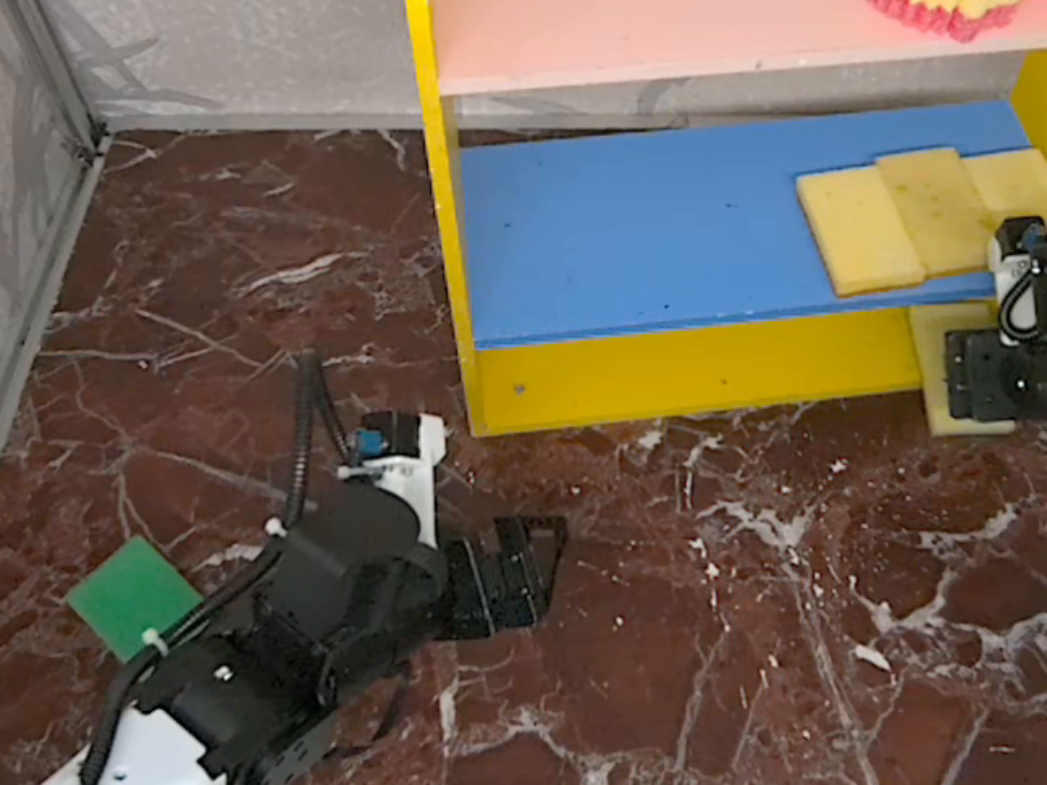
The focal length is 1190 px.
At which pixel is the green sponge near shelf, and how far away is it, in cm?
(923, 323), 103.0 cm
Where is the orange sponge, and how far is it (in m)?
(855, 218), 0.952 m
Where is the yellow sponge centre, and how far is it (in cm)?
(942, 212), 95.0 cm
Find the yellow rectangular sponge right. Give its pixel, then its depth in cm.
(1020, 186), 97.1 cm
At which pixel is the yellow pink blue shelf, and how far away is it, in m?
(632, 92), 1.267 m
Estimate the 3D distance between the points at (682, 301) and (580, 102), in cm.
40.9
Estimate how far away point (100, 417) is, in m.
1.020
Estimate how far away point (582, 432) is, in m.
1.008
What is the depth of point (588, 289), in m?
0.927
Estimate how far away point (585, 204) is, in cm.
98.3
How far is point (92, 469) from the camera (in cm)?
98.8
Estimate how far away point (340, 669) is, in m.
0.648
